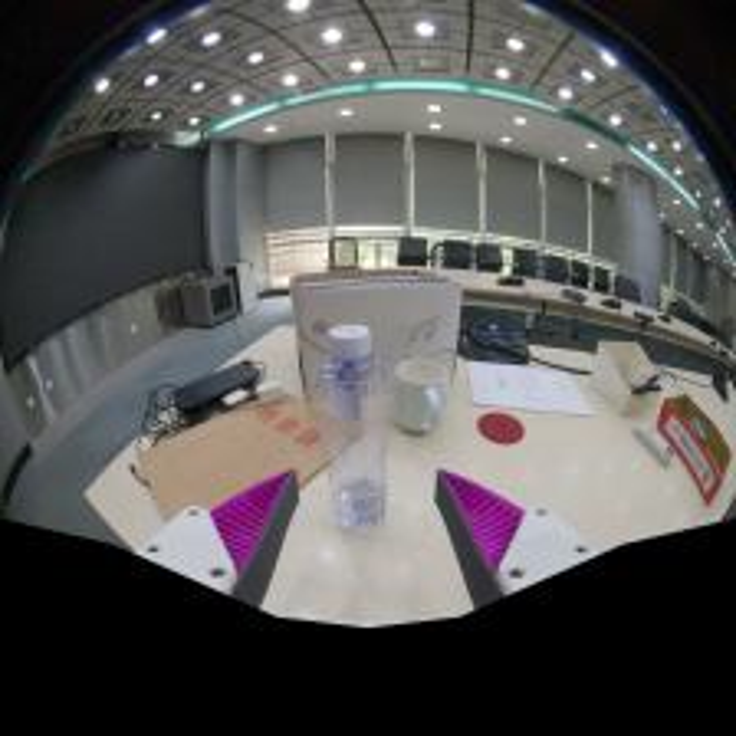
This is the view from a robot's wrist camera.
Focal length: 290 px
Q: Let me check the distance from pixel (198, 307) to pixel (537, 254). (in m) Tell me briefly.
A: Going straight from pixel (198, 307) to pixel (537, 254) covers 6.03 meters.
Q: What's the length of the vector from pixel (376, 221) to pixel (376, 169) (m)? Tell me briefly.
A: As the crow flies, pixel (376, 221) to pixel (376, 169) is 1.03 meters.
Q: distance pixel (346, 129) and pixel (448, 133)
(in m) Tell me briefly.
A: The real-world distance between pixel (346, 129) and pixel (448, 133) is approximately 1.77 meters.
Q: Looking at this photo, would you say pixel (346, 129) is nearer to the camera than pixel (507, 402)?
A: No.
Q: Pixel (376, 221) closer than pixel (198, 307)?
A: No.
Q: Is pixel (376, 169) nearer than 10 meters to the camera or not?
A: Yes.
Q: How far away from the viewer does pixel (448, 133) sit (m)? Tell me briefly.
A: The z-distance from the camera to pixel (448, 133) is 3.57 meters.
